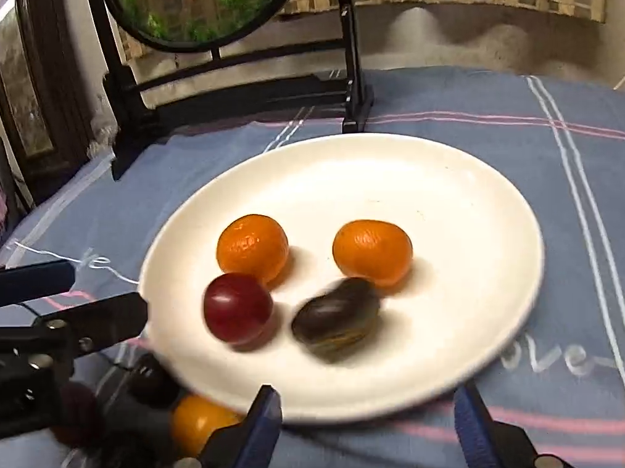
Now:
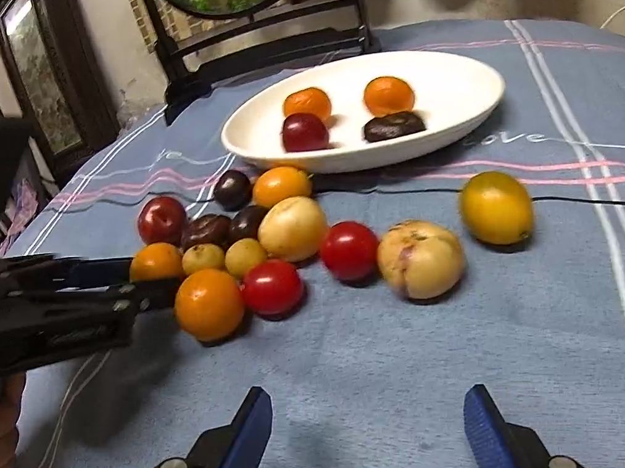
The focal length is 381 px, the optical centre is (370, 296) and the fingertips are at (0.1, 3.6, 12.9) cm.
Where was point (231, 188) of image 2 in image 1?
[150, 381]
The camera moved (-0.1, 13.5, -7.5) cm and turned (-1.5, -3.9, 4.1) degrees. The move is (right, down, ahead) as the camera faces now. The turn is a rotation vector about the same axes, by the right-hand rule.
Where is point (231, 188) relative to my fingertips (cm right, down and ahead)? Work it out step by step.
Same point in image 1: (150, 381)
Lens distortion: too large to triangulate
Depth by eye ≈ 26.4 cm
Right of the camera ≈ -10.4 cm
Down from the camera ≈ -8.1 cm
Offset = (right, down, depth) - fingertips = (-10.4, -8.1, 26.4) - (0.1, 3.6, 12.9) = (-10.5, -11.7, 13.5) cm
Is that point where the fingertips would close? no
